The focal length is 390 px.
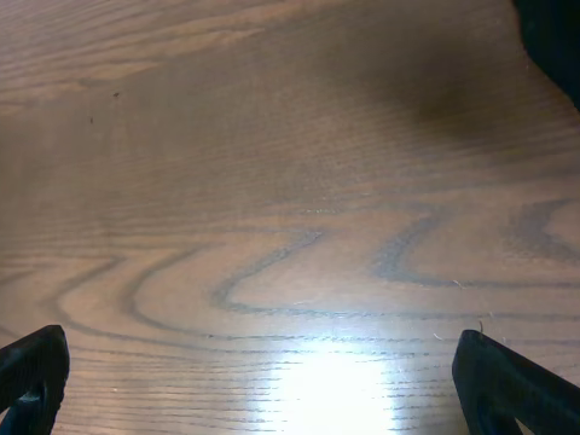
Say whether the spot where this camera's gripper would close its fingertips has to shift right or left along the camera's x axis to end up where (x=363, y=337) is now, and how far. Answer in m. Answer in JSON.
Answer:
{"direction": "right", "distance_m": 0.062}

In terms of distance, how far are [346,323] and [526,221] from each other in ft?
0.467

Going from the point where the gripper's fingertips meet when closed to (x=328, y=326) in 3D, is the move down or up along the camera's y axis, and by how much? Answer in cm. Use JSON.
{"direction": "down", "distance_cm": 5.0}

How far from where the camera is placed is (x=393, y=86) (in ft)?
0.998

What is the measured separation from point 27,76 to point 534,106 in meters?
0.490

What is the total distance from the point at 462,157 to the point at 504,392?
237 millimetres

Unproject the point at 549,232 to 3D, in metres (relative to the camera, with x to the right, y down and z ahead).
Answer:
(0.170, 0.010, 0.270)

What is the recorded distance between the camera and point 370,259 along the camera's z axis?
11.83 inches

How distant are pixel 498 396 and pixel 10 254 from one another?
479 millimetres

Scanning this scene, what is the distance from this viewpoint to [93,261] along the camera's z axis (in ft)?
1.228

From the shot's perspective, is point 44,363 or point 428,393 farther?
point 428,393

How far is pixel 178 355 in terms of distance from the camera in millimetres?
342

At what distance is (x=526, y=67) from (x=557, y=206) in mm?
97

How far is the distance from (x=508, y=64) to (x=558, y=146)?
66 mm

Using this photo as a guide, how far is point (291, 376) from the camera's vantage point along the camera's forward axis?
312 mm

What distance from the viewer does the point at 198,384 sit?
334 millimetres

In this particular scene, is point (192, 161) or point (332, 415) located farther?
point (192, 161)

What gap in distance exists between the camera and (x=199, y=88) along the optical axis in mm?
352

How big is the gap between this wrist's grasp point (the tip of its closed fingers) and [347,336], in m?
0.221

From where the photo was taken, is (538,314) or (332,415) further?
(332,415)

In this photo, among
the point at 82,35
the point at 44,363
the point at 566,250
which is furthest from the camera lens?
the point at 82,35

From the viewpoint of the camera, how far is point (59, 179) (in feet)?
1.291

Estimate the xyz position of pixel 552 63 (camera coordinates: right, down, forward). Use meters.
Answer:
(0.173, -0.102, 0.270)

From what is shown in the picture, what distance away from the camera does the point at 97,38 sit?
39.1 centimetres

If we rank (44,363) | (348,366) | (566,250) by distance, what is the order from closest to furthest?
1. (44,363)
2. (566,250)
3. (348,366)

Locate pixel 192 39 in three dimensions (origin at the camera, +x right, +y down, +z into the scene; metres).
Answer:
(-0.091, -0.166, 0.357)

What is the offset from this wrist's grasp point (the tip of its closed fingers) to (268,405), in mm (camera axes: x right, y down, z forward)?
(-10, 117, 221)
